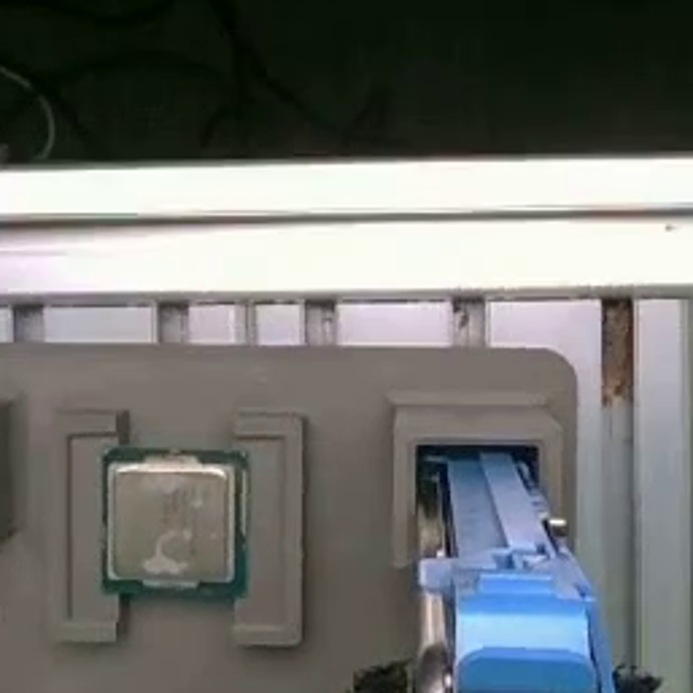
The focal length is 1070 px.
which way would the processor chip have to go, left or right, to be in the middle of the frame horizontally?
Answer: Right
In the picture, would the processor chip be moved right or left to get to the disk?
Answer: Right
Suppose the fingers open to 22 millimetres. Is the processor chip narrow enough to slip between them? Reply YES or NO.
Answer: NO
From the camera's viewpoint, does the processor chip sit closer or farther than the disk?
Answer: Farther
